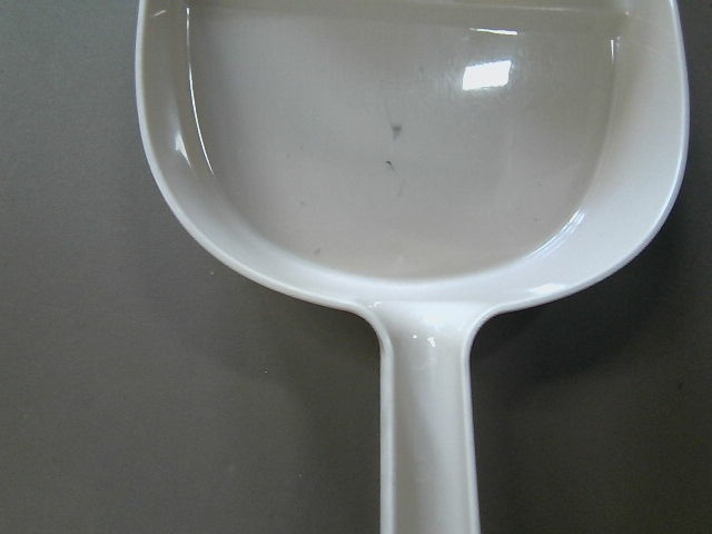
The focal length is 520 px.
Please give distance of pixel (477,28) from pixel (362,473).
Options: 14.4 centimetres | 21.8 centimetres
21.8 centimetres

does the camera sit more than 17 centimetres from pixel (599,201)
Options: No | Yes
Yes

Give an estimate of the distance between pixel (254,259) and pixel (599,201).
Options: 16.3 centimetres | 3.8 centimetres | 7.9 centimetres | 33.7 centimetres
16.3 centimetres

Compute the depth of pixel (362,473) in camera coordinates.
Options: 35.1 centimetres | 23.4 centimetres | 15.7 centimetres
23.4 centimetres

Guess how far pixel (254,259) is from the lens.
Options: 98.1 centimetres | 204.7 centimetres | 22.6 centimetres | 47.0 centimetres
22.6 centimetres

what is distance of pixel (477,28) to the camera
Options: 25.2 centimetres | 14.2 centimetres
25.2 centimetres

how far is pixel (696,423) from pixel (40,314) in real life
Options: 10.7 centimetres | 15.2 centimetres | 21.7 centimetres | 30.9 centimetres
30.9 centimetres

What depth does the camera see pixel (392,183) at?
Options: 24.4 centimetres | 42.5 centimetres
24.4 centimetres

